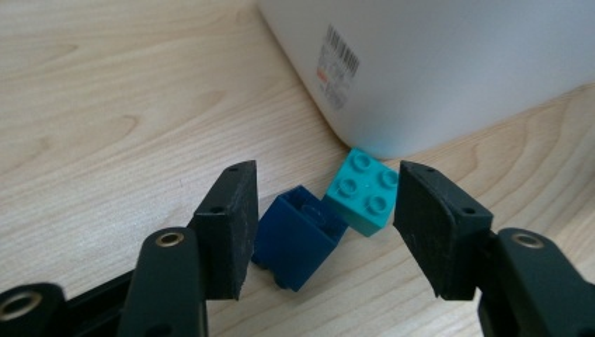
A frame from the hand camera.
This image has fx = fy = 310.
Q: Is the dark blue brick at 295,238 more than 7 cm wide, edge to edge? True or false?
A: False.
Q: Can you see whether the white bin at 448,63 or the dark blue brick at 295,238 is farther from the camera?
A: dark blue brick
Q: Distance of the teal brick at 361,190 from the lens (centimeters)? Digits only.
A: 14.8
